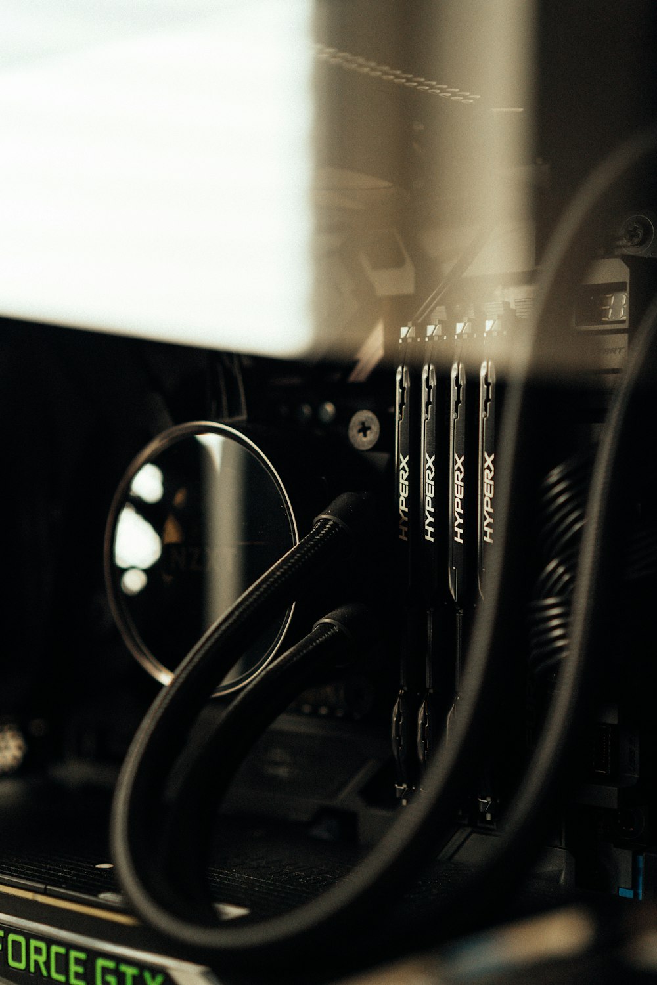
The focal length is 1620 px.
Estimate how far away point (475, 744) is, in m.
0.373
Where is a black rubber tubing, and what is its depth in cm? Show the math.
Pixel: (240, 740)
Edges: (161, 888), (353, 604)
Size in the image = √((353 − 161)² + (888 − 604)²) = 343 px
True size ≈ 9.0 cm
Distance from the camera = focal length × true size / size in the image = 1620 × 9.0 / 343 = 42.5 cm
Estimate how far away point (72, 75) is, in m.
0.486
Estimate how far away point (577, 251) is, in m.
0.400
